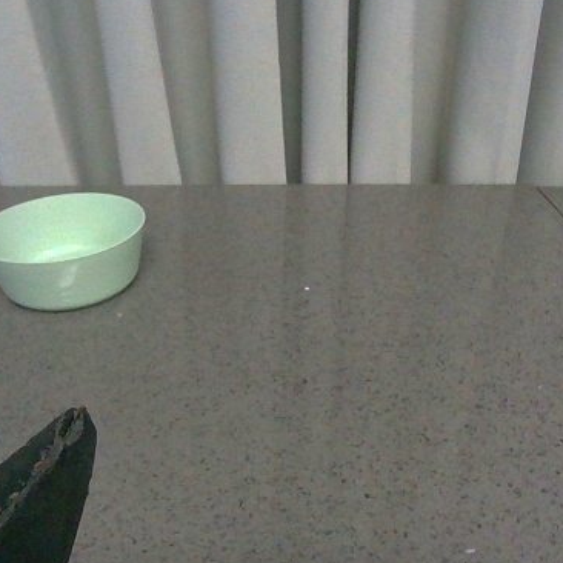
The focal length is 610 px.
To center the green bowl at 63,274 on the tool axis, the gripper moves 14.4 cm to the left and 12.2 cm down.
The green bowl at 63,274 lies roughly 32.6 cm from the fingertips.
